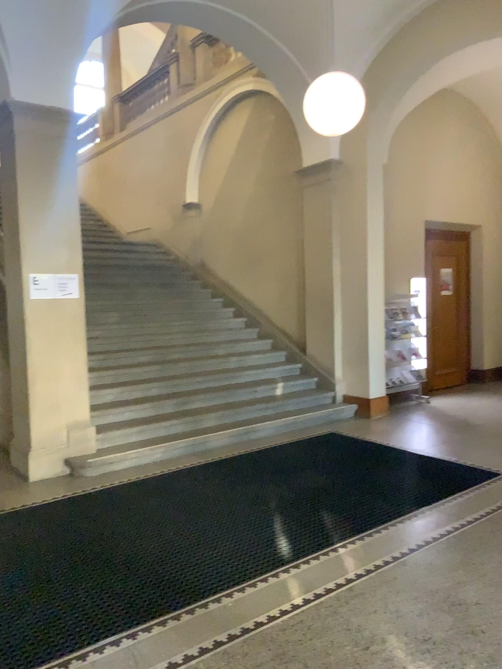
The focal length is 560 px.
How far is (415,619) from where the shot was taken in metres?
2.66

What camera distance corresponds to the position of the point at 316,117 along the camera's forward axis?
182 inches

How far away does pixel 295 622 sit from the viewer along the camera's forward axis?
2678mm

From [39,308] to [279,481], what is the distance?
8.53ft

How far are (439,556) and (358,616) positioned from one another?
823 mm

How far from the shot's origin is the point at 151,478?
4.87 meters

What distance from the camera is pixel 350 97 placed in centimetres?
457

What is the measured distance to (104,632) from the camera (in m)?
2.60

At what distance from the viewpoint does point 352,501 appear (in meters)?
4.14

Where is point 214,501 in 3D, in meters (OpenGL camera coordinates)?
(-0.27, -1.33, -4.24)

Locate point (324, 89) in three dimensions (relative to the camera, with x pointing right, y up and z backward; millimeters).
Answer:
(608, 1952, -4555)

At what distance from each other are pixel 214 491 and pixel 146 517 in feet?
2.23

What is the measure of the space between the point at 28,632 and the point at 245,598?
1052 mm

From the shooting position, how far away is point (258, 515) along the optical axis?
3.96m

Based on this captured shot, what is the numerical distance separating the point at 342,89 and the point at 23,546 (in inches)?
163

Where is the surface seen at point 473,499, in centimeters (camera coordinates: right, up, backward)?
(165, -127, -411)

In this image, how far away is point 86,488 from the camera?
4609 millimetres
